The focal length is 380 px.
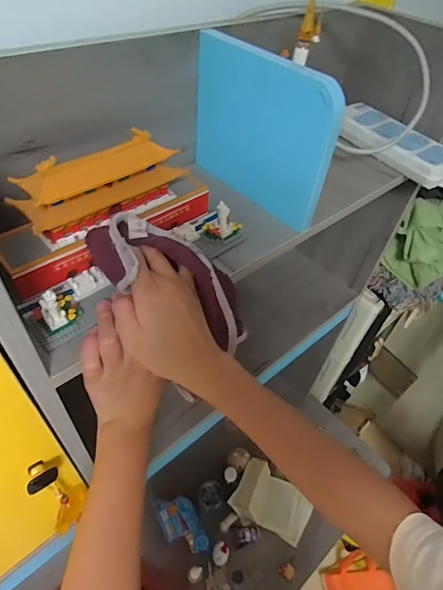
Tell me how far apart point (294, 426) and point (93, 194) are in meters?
0.281

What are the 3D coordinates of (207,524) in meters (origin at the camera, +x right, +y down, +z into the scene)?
(-0.034, 0.569, 0.934)

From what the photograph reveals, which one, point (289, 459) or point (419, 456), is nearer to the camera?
point (289, 459)

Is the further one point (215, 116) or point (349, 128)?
point (349, 128)

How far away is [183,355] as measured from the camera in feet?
1.031

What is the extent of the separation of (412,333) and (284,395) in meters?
0.699

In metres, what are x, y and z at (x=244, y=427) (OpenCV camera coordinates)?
(0.020, 0.117, 0.333)

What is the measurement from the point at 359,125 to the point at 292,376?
2.690 feet

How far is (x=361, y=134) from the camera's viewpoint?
586 mm

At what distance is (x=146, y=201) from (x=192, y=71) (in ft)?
0.602

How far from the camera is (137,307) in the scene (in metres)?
0.306

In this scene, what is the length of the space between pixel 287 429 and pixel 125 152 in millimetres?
295

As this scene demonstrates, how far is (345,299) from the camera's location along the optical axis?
850 millimetres

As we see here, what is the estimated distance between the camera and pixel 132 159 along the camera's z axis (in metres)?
0.363

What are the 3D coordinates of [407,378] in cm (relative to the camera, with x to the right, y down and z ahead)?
(71.5, 32.0, 145.3)

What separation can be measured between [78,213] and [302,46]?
325 mm

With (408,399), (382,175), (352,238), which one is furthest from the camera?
(408,399)

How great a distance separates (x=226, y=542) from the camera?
36.27 inches

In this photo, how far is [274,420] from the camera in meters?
0.337

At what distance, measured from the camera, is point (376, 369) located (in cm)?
154.7

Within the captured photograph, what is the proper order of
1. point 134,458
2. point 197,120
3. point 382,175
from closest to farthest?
point 134,458
point 197,120
point 382,175

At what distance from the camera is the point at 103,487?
306 mm

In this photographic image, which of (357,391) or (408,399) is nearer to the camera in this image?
(408,399)
